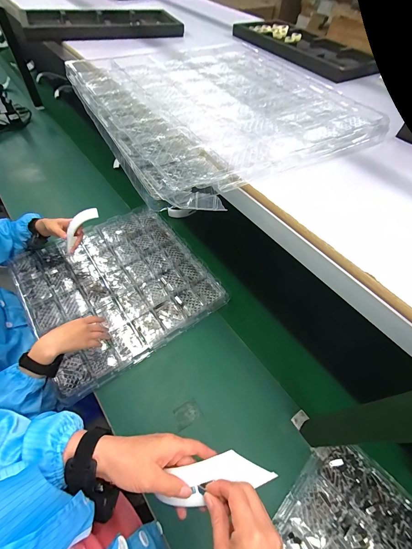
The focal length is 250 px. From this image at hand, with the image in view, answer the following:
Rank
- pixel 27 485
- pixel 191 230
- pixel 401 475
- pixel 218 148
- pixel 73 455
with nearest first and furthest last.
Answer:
1. pixel 27 485
2. pixel 73 455
3. pixel 218 148
4. pixel 401 475
5. pixel 191 230

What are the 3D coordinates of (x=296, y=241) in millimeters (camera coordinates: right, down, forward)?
(133, -48, 374)

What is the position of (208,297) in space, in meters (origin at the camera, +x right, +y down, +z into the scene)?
(0.009, 0.071, 0.787)

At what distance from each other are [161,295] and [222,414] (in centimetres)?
36.7

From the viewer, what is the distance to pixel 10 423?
31.0 centimetres

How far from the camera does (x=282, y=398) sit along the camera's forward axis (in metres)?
0.65

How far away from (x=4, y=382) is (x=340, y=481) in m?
0.72

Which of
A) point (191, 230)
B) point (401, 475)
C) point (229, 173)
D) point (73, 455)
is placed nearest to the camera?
point (73, 455)

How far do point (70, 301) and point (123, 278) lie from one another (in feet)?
0.54

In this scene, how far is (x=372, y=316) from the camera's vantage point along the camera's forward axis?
0.34 meters

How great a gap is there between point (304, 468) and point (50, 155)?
148.6 centimetres

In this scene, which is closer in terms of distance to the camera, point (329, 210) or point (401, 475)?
point (329, 210)

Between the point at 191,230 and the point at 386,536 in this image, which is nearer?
the point at 386,536

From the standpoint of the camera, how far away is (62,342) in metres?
0.52

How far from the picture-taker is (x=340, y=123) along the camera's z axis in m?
0.53

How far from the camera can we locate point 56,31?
750 millimetres

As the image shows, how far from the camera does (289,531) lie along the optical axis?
1.615 feet

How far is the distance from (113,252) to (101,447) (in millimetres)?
662

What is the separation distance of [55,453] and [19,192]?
51.60 inches

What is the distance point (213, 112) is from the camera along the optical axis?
1.680ft

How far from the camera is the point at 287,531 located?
0.49 m

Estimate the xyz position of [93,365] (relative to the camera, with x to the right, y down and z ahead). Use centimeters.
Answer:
(-29.2, 23.7, 66.3)

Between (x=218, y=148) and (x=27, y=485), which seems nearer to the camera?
(x=27, y=485)
